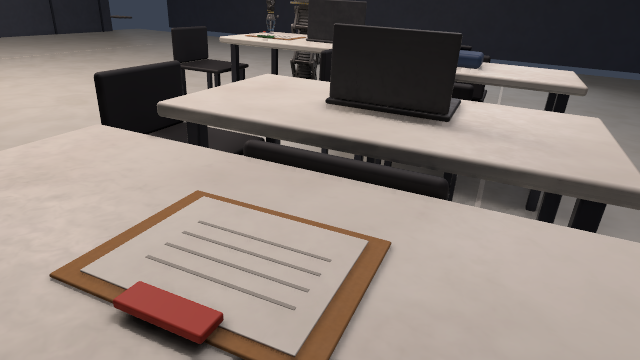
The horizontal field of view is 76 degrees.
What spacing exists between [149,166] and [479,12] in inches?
386.43

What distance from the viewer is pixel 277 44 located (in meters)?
3.180

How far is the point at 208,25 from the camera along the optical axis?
12.001m

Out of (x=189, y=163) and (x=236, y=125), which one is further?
(x=236, y=125)

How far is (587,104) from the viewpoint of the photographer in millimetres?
5269

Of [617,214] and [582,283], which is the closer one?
[582,283]

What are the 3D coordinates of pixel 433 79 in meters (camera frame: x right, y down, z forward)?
(0.344, -0.305, 1.254)

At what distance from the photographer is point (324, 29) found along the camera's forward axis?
10.751 ft

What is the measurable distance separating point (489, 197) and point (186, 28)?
2876 mm

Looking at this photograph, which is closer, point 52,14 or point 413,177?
point 413,177

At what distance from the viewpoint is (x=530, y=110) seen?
148.7 centimetres

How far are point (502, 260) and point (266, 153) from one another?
0.525 meters

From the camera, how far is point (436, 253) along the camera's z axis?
604 mm

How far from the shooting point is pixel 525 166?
3.137 feet

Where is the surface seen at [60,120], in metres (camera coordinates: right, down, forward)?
(-2.212, -0.507, 3.527)

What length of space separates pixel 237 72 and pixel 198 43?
64.3 centimetres

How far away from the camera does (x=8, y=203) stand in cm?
67.4

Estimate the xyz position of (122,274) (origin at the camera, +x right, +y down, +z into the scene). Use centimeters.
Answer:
(-24.3, 11.6, 50.9)

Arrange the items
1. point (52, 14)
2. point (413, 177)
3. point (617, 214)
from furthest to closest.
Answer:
point (52, 14)
point (617, 214)
point (413, 177)

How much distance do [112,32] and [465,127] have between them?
11306mm

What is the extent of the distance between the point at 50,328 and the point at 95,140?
63.5 cm

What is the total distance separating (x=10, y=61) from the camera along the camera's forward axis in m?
5.958

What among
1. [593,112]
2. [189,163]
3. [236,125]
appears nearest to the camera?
[189,163]
